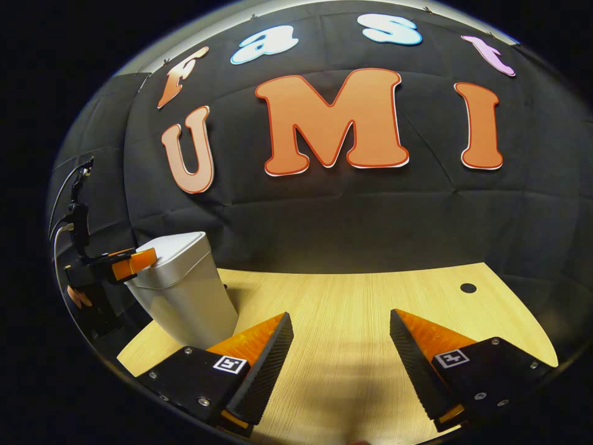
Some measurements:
**Question:** Using depth, how far is the pale wood-grain desktop at (x=357, y=309) from pixel (x=325, y=196)? Use cm.
**Answer:** 41.5 centimetres.

**Question:** What's the distance between pixel (x=265, y=182) and pixel (x=185, y=196)? Use cm.
**Answer:** 36.8 centimetres.

**Question:** Find the distance between pixel (x=335, y=78) and pixel (x=351, y=110). Use cm.
**Answer:** 13.5 centimetres.

**Question:** Does pixel (x=351, y=110) appear closer to the camera than pixel (x=325, y=196) in this picture? Answer yes or no.
**Answer:** Yes.

**Question:** Where along the depth axis is the pale wood-grain desktop at (x=357, y=309), counting from the camera? Use cm.
**Answer:** 55.0 centimetres.

**Question:** What distance is pixel (x=499, y=228) from the camera at? Use cm.
**Answer:** 45.1 centimetres.

**Question:** Ranking pixel (x=265, y=182) and pixel (x=185, y=196) by distance from the camera, which comes out farther?
**Answer:** Pixel (x=185, y=196).

**Question:** what is distance of pixel (x=307, y=206) to the camera
Use cm.
**Answer:** 61.8 centimetres.

